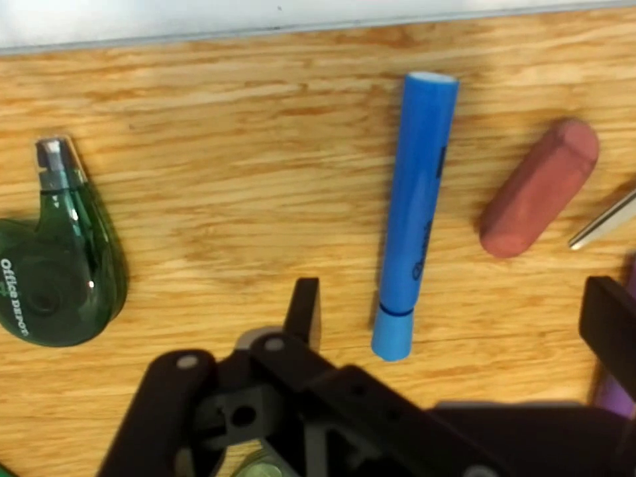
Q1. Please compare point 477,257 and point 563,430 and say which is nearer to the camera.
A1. Point 563,430

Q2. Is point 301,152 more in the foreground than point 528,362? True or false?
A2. True

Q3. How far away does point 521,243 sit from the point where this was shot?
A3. 180 mm

